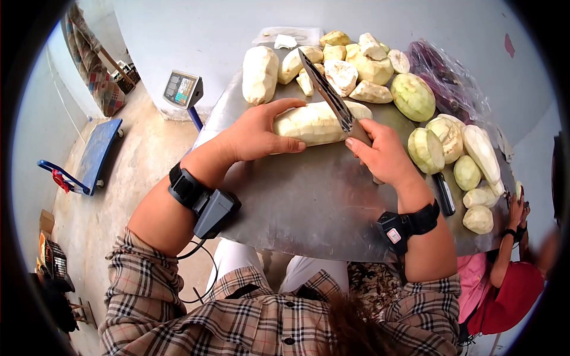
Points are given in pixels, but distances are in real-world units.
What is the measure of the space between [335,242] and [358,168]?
139 millimetres

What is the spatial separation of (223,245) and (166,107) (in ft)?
4.322

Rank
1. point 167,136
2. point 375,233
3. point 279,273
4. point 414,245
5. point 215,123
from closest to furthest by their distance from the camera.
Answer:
point 414,245, point 375,233, point 215,123, point 279,273, point 167,136

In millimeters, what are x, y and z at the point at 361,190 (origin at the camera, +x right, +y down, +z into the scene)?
(123, 21, 290)

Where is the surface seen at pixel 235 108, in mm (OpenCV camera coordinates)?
(-109, -143, 343)

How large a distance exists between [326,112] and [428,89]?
1.097 feet

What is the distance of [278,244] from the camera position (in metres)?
0.243

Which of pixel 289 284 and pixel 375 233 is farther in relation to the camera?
pixel 289 284

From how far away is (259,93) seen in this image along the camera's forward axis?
0.309 meters

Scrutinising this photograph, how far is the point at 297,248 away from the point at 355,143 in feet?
0.566

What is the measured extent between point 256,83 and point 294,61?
0.444ft

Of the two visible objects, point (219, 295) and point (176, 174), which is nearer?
point (176, 174)

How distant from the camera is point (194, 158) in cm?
20.2

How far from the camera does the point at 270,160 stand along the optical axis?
31.1 centimetres

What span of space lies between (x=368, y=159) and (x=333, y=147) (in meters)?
0.107

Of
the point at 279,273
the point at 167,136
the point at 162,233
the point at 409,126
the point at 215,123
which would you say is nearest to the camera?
the point at 162,233

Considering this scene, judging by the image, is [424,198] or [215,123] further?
[215,123]

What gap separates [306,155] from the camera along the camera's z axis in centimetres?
31.6

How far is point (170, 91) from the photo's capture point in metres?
0.638

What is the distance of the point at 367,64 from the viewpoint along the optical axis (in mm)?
345

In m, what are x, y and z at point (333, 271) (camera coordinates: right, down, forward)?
(0.130, 0.276, 0.470)

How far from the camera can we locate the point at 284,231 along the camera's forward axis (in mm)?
249

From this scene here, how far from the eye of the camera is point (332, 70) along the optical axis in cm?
37.0
